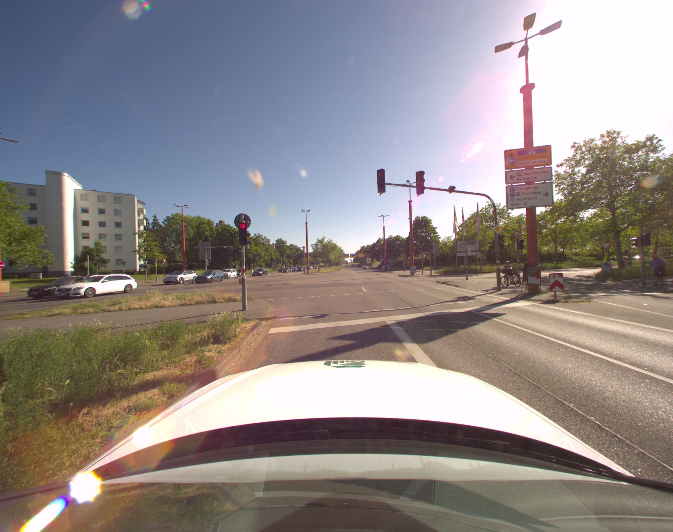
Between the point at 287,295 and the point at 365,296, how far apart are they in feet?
14.1

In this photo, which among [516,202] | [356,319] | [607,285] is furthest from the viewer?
[607,285]

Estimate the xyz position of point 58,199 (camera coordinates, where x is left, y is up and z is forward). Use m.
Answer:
(54.97, 12.55, 49.02)

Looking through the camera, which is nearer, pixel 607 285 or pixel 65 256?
pixel 607 285

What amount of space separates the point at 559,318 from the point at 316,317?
6705mm

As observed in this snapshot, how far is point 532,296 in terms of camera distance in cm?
1138

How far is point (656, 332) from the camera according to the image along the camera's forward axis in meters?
5.31

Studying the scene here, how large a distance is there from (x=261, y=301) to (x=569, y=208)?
32.4 metres

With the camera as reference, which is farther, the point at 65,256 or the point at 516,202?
the point at 65,256

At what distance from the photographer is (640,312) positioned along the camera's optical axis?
737 cm

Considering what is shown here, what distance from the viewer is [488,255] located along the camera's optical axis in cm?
7391

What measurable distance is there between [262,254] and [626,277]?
249ft

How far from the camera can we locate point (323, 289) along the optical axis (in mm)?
16643

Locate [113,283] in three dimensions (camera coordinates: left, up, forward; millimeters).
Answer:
(16255, -1327, 17985)

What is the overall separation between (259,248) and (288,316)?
250 feet

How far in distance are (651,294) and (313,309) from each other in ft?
49.0

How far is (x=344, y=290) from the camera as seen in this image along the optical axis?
51.8ft

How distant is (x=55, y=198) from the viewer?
160ft

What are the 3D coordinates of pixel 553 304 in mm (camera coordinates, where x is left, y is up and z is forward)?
(-7575, -1417, 8964)

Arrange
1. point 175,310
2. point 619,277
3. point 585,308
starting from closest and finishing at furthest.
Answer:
point 585,308, point 175,310, point 619,277

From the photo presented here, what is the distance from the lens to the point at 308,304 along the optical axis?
10376 millimetres

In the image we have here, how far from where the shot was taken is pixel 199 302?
1145 centimetres

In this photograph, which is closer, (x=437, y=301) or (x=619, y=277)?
(x=437, y=301)
